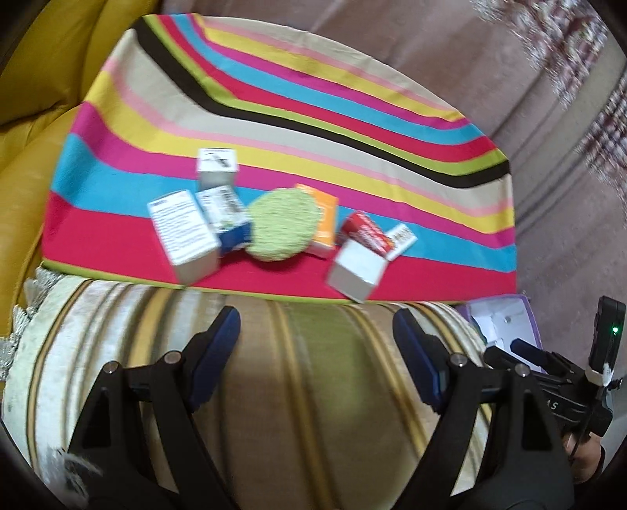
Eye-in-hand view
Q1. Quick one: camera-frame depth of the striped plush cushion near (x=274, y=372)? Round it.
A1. The scene depth at the striped plush cushion near (x=274, y=372) is 11 cm.

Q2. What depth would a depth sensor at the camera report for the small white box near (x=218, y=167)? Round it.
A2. The small white box near (x=218, y=167) is at a depth of 21 cm.

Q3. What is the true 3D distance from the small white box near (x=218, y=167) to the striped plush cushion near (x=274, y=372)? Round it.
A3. The vector from the small white box near (x=218, y=167) to the striped plush cushion near (x=274, y=372) has a length of 19 cm.

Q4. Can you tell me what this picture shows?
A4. Two black gripper jaws reach toward a group of small cartons and a pale green oval object on a brightly striped cloth, with a yellow seat and curtains nearby.

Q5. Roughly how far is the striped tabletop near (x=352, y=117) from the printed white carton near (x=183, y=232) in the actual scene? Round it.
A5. The distance of the striped tabletop near (x=352, y=117) from the printed white carton near (x=183, y=232) is about 49 cm.

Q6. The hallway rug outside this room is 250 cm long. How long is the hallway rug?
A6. The hallway rug is 250 cm long.

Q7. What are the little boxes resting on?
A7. They are resting on a cloth with bright, multicoloured stripes.

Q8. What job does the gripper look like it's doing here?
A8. It seems to be getting ready to pick up the small items on the cloth.

